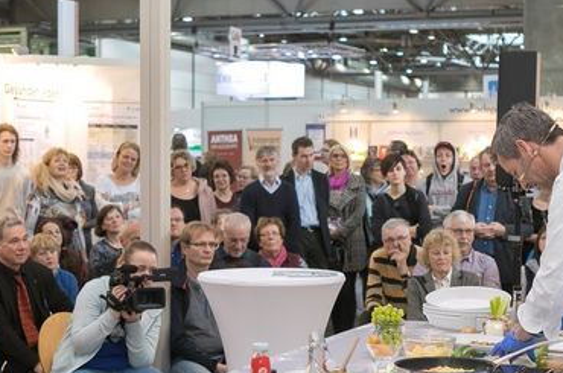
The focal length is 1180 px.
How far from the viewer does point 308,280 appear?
4.16m

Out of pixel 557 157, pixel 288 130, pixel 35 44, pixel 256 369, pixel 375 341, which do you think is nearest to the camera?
pixel 256 369

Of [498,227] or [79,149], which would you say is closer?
[498,227]

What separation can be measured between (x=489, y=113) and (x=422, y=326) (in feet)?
35.0

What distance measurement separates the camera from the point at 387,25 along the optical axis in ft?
64.7

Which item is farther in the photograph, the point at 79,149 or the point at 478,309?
the point at 79,149

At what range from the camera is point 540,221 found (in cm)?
707

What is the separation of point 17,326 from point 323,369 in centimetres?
327

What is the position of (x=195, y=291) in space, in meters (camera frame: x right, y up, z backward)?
(-0.38, -0.47, -5.23)

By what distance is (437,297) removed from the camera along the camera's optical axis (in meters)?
4.46

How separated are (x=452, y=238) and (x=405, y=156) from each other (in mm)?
2651

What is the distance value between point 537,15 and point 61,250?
6.81 m

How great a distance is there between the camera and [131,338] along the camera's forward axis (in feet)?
14.9

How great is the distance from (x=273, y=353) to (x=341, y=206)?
366 centimetres

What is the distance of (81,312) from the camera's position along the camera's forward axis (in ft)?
14.5

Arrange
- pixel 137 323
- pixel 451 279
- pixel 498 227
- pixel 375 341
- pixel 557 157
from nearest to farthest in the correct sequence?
pixel 557 157 → pixel 375 341 → pixel 137 323 → pixel 451 279 → pixel 498 227

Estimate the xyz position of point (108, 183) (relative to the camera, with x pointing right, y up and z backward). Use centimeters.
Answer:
(-111, 2, -766)

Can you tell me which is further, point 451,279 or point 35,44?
point 35,44

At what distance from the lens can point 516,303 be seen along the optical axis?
14.8 feet

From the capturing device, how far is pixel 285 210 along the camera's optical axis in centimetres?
707

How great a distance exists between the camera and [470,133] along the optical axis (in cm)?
1491

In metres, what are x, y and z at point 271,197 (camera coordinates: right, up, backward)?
(-0.06, -0.06, -7.06)

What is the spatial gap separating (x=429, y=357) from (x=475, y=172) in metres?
4.90
